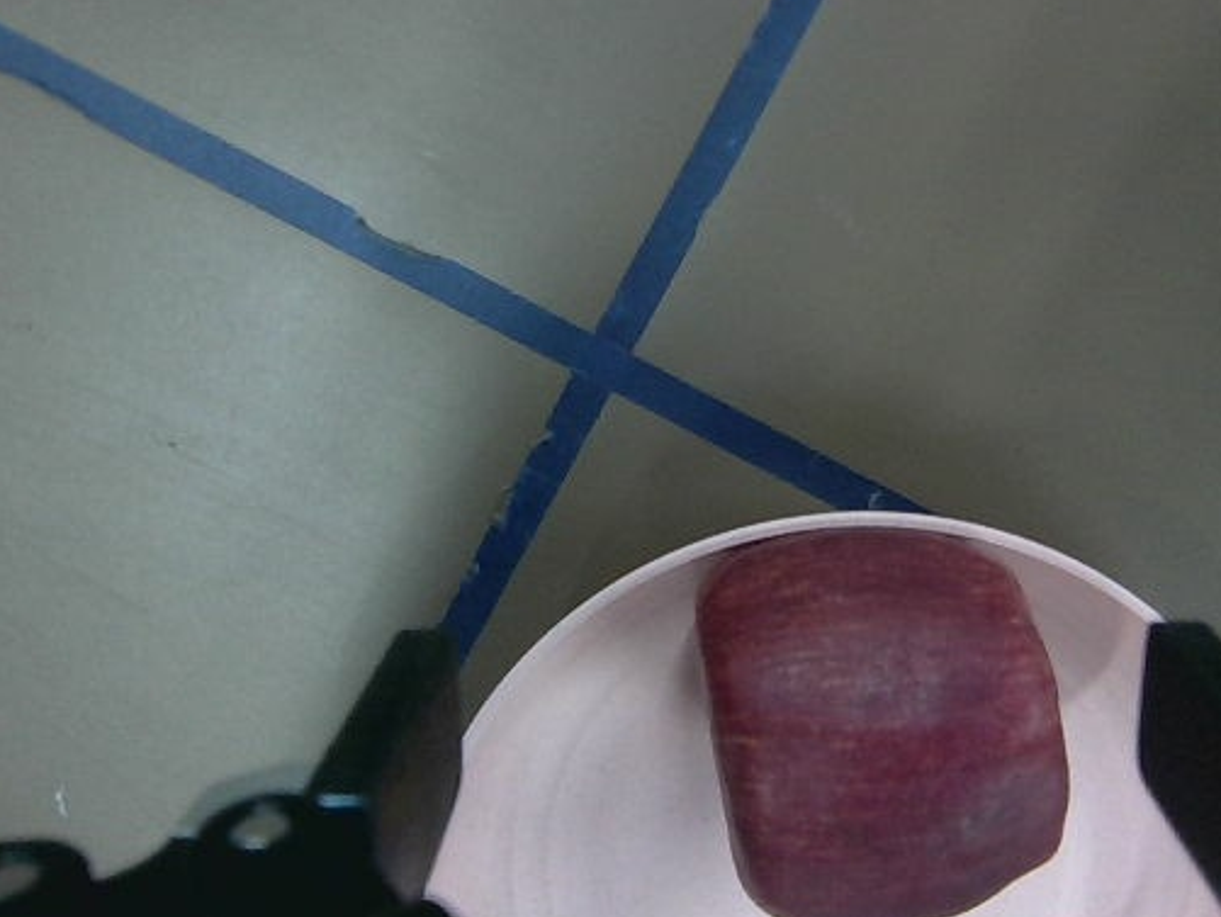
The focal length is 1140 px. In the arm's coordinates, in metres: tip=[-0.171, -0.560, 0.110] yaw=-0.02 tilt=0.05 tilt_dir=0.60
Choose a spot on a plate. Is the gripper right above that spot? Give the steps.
Plate: pixel (587, 852)
Spot straight below the gripper: (755, 472)
Gap right in the picture ≈ -0.042 m
Gap up in the picture ≈ -0.092 m
Picture right, in the arm's axes = (cos(yaw), sin(yaw)) = (cos(-0.02), sin(-0.02)) = (1.000, -0.020)
Picture up, in the arm's axes = (-sin(yaw), cos(yaw)) = (0.020, 1.000)
Move = gap right × picture right + gap up × picture up = -0.042 × (1.000, -0.020) + (-0.092) × (0.020, 1.000) = (-0.044, -0.091) m
Goal = tip + move = (-0.171, -0.560) + (-0.044, -0.091) = (-0.215, -0.651) m
Distance to move = √((-0.044)² + (-0.091)²) = 0.101 m
Lined up (within 0.02 m)? 0.101 ≥ 0.02, so no
